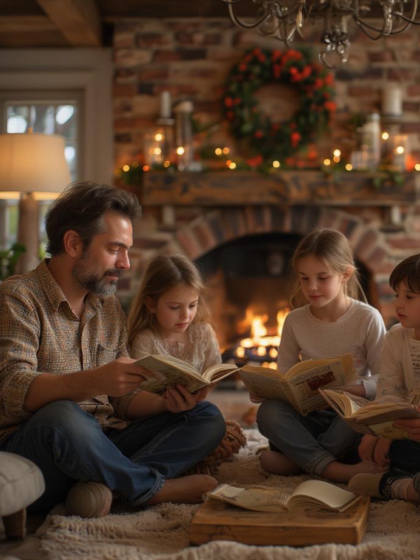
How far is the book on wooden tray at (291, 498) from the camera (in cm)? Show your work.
Opposite edges: (209, 497), (355, 496)
Physical size: about 35.1 cm
Size in the image = sqrt((355 - 209)^2 + (497 - 496)^2) = 146 px
Focal length: about 760 px
Distance from the camera = focal length * physical size / size in the image = 760 * 35.1 / 146 = 182.7 cm
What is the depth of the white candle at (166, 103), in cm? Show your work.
Opposite edges: (165, 90), (165, 119)
Physical size: about 16.2 cm
Size in the image = 119 - 90 = 29 px
Distance from the camera = focal length * physical size / size in the image = 760 * 16.2 / 29 = 424.6 cm
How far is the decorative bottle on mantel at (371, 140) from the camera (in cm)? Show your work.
Opposite edges: (371, 113), (371, 169)
Physical size: about 31.6 cm
Size in the image = 169 - 113 = 56 px
Distance from the camera = focal length * physical size / size in the image = 760 * 31.6 / 56 = 428.9 cm
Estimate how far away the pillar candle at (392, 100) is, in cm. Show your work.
Opposite edges: (392, 83), (392, 117)
Physical size: about 19.3 cm
Size in the image = 117 - 83 = 34 px
Distance from the camera = focal length * physical size / size in the image = 760 * 19.3 / 34 = 431.4 cm
